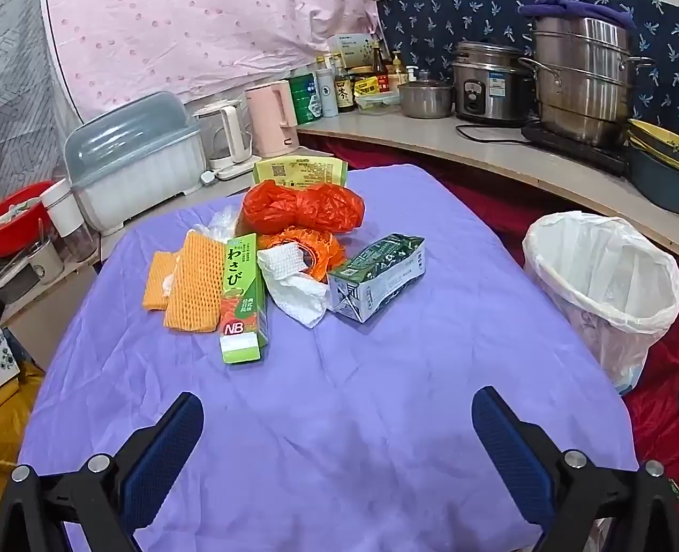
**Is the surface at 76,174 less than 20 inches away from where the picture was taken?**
No.

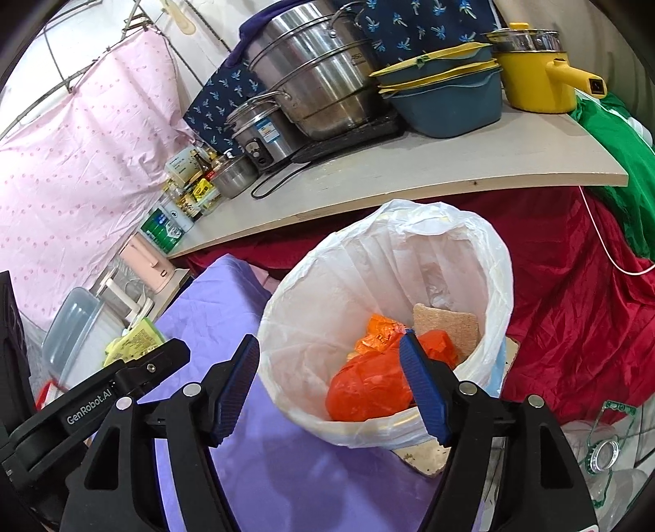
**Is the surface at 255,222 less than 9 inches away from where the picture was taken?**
No.

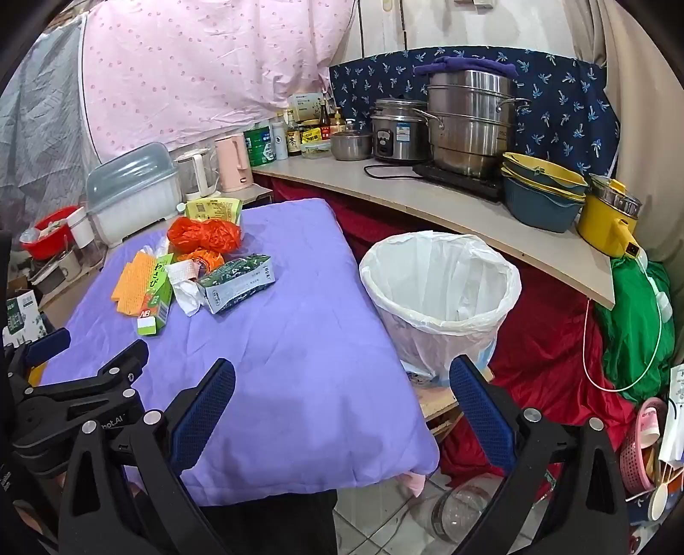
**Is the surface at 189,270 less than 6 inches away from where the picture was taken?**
No.

